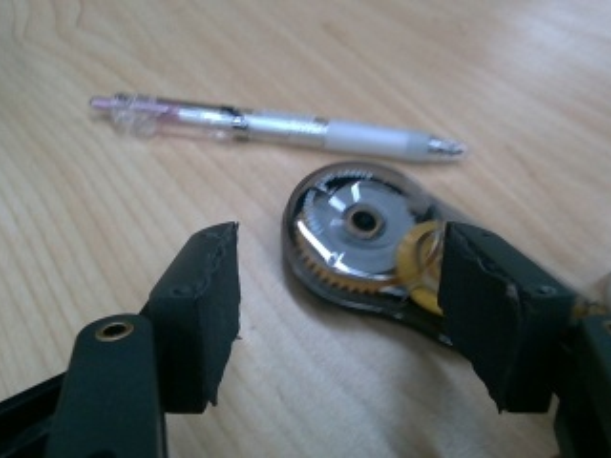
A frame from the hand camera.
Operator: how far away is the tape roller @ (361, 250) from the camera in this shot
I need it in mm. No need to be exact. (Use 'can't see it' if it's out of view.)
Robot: About 123 millimeters.
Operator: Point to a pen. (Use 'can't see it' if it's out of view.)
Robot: (275, 123)
